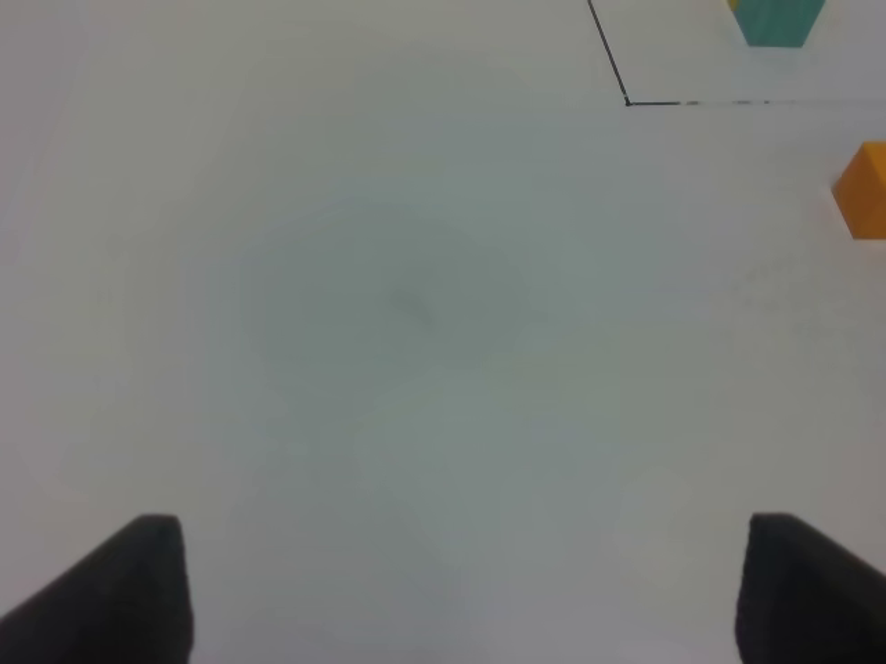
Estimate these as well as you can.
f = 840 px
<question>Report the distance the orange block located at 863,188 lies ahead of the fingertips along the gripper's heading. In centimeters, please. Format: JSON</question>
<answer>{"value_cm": 37.2}</answer>
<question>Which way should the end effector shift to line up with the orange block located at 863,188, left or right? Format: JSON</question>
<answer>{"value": "right"}</answer>
